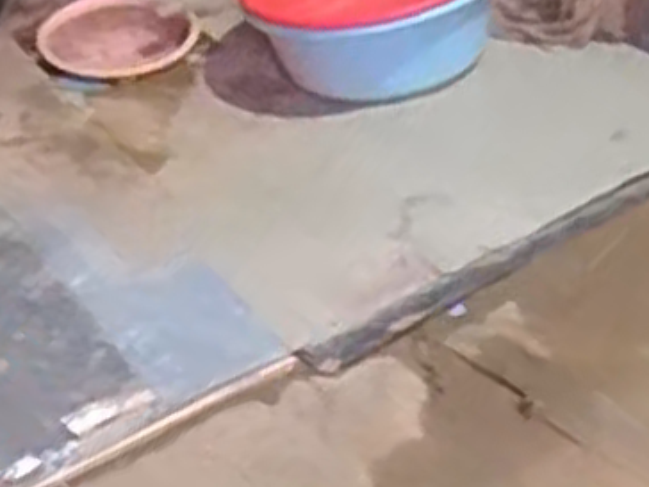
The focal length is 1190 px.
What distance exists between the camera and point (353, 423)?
47.18 inches

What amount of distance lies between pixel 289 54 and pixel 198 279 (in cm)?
50.5

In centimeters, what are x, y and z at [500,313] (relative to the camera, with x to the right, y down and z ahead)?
(19.3, 7.6, 129.2)

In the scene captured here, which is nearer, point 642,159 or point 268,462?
point 268,462

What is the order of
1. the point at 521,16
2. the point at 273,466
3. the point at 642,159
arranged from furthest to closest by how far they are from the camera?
the point at 521,16, the point at 642,159, the point at 273,466

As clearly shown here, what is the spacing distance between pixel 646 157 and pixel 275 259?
0.486 m

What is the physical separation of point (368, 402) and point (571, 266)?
0.320m

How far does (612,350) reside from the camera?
123.7 cm

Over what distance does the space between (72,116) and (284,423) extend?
2.527 feet

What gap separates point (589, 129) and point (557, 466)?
1.870 feet

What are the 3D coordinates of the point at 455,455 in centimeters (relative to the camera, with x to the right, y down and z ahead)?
(13.2, 21.4, 118.4)

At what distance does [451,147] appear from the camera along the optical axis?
5.286 ft

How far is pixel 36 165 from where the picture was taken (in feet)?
5.368

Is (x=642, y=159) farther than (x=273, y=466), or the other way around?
(x=642, y=159)

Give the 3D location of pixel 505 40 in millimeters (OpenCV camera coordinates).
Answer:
(277, -308, 1820)

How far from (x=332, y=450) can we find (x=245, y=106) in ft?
2.505

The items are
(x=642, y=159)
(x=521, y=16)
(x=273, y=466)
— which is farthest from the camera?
(x=521, y=16)

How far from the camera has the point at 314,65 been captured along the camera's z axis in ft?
5.893

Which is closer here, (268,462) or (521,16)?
(268,462)

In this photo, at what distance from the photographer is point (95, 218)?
1.561m

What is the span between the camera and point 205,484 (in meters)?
1.182

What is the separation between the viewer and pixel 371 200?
1571 mm

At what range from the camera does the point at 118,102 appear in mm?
1815
